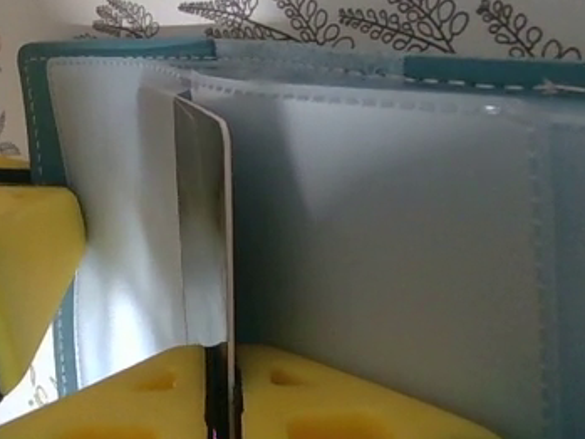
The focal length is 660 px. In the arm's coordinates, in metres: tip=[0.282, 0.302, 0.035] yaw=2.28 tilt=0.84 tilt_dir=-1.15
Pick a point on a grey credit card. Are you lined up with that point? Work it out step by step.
Grey credit card: at (203, 143)
Going straight down, the gripper lands at: (276, 345)
Gap right in the picture ≈ -0.012 m
Gap up in the picture ≈ 0.030 m
Picture right, in the arm's axes = (cos(yaw), sin(yaw)) = (cos(2.28), sin(2.28)) = (-0.651, 0.759)
Picture up, in the arm's axes = (-sin(yaw), cos(yaw)) = (-0.759, -0.651)
Move = gap right * picture right + gap up * picture up = -0.012 * (-0.651, 0.759) + 0.030 * (-0.759, -0.651) = (-0.015, -0.029) m
New position = tip + move = (0.282, 0.302) + (-0.015, -0.029) = (0.267, 0.273) m
Distance to move = sqrt((-0.015)^2 + (-0.029)^2) = 0.033 m
Lined up (within 0.02 m)? 0.033 >= 0.02, so no
